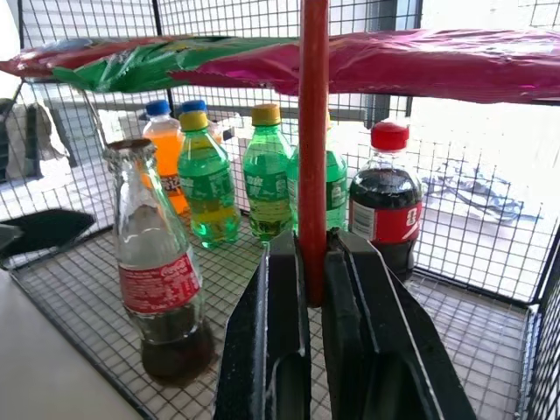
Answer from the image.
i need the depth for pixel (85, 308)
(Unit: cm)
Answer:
34.3 cm
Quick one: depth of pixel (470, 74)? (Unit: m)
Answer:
0.097 m
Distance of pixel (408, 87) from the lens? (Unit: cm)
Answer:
10.3 cm
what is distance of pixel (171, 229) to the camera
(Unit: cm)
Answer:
22.5 cm
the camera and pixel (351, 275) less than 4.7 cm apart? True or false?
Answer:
false
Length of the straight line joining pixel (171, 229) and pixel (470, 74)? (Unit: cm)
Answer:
18.5 cm
